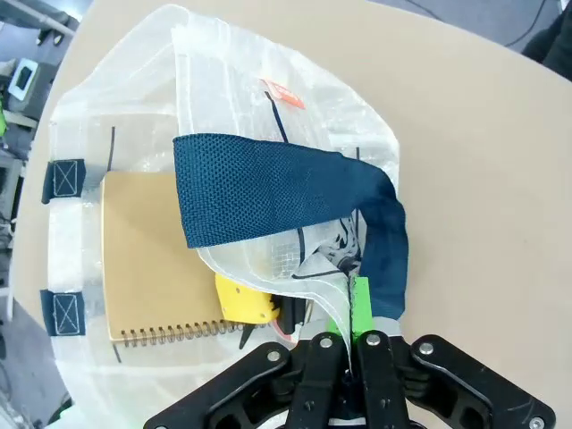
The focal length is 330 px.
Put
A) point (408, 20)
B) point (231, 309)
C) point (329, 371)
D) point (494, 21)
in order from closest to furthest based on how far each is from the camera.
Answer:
point (329, 371) → point (231, 309) → point (408, 20) → point (494, 21)

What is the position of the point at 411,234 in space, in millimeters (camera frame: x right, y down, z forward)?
(128, 10, 303)

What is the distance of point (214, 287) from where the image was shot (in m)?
0.24

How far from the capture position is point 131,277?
205 millimetres

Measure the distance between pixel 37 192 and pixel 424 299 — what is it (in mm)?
542

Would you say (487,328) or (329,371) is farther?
(487,328)

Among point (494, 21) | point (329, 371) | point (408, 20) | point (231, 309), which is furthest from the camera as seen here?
point (494, 21)

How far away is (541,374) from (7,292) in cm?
239.4

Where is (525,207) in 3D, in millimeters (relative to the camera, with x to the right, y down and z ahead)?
(257, -18, 276)

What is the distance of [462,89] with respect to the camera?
29.9cm

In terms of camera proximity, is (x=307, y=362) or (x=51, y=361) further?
(x=51, y=361)

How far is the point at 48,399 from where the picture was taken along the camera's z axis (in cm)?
141.5

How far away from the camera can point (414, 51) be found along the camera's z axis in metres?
0.31

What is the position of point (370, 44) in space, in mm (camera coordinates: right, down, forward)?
(103, -207, 326)

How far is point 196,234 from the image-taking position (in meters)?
0.10

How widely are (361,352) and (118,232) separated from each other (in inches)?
7.06

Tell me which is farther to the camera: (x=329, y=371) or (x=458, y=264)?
(x=458, y=264)

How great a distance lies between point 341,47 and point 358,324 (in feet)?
1.09

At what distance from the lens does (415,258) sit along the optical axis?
0.985ft

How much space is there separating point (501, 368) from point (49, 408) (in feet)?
7.42

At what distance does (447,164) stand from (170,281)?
11.02 inches

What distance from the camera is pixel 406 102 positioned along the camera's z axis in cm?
31.4

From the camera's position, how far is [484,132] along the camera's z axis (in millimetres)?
291
